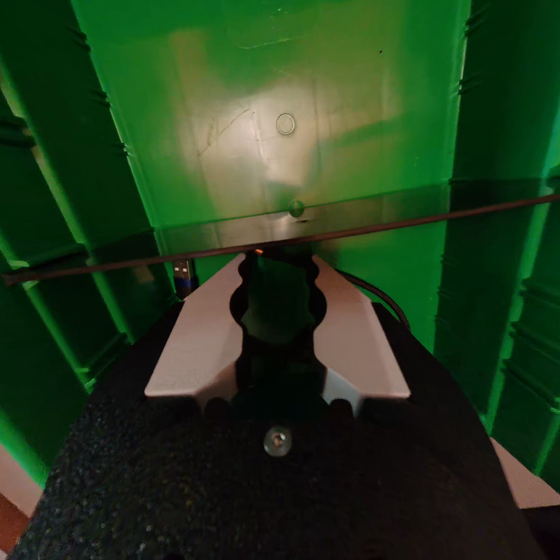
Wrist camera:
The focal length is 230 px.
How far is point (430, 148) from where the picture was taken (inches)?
It's roughly 5.2 in from the lens.
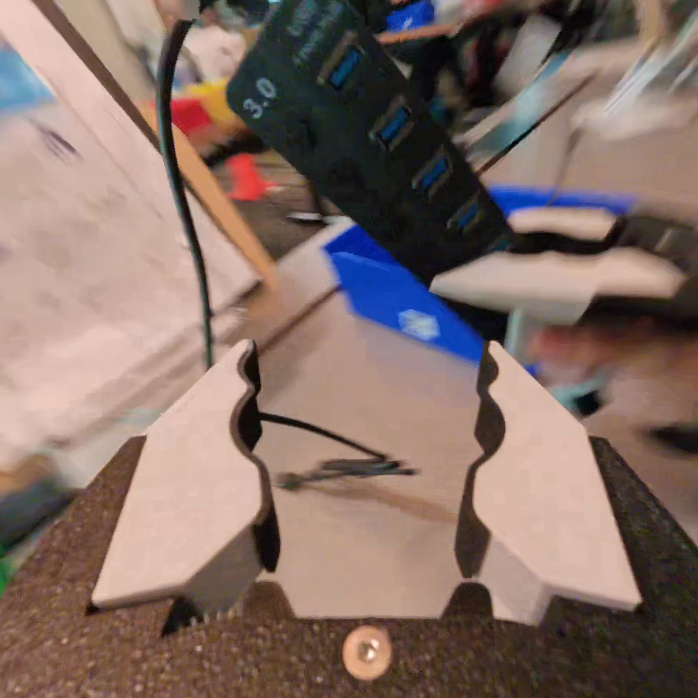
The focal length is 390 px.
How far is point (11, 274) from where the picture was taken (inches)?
It's roughly 13.5 in from the lens.
